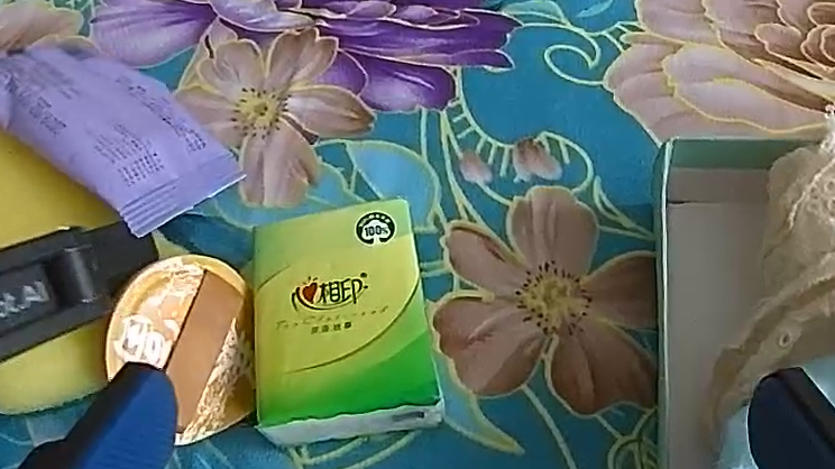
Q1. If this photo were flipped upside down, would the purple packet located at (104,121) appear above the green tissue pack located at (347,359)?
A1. no

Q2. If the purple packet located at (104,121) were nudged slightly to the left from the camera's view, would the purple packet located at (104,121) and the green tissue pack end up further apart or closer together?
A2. further apart

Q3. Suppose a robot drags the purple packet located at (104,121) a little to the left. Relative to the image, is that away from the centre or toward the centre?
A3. away from the centre

